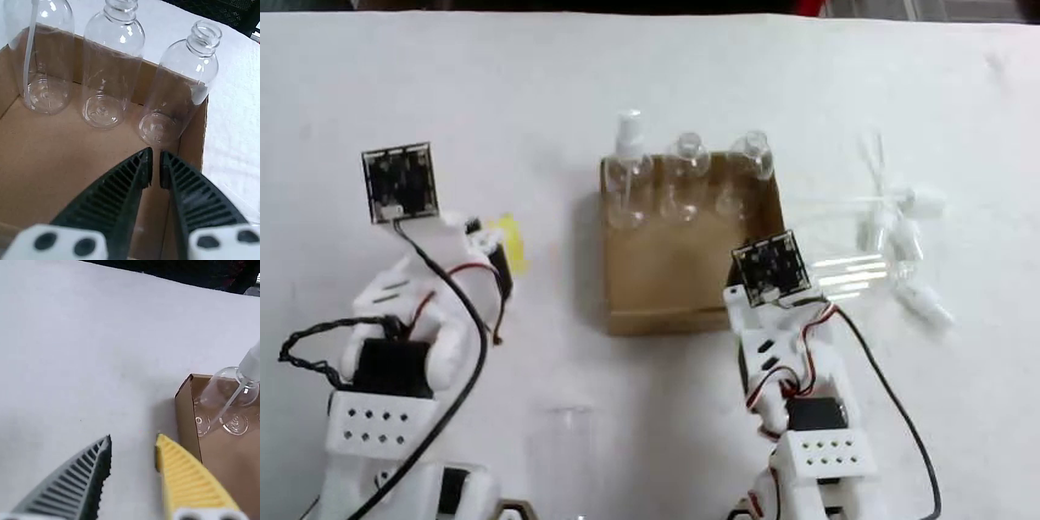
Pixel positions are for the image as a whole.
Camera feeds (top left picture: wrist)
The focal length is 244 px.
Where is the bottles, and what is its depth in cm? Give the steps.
Position in the image: (111, 60)
Endpoints: (83, 62), (140, 64)
Apparent size = √((140 - 83)² + (64 - 62)²) = 57 px
Actual size ≈ 4.3 cm
Depth = focal length · actual size / apparent size = 244 · 4.3 / 57 = 18.4 cm
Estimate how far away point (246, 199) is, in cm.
23.9
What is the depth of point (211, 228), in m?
0.082
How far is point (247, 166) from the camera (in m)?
0.267
